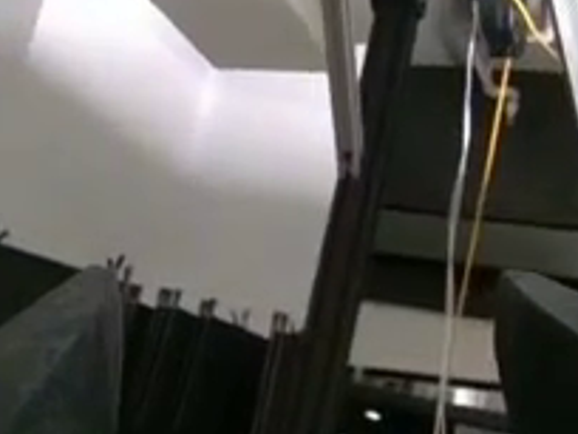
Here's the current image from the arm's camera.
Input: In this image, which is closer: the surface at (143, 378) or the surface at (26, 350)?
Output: The surface at (26, 350) is nearer.
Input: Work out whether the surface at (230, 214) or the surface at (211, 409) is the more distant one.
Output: That would be the surface at (230, 214).
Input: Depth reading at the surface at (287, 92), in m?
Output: About 3.95 meters.
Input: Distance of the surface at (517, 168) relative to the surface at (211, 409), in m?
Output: About 1.90 meters, straight-line.
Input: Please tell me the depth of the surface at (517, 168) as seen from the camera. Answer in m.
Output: It's 4.28 meters away.
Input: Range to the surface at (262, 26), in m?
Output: 3.75 meters.
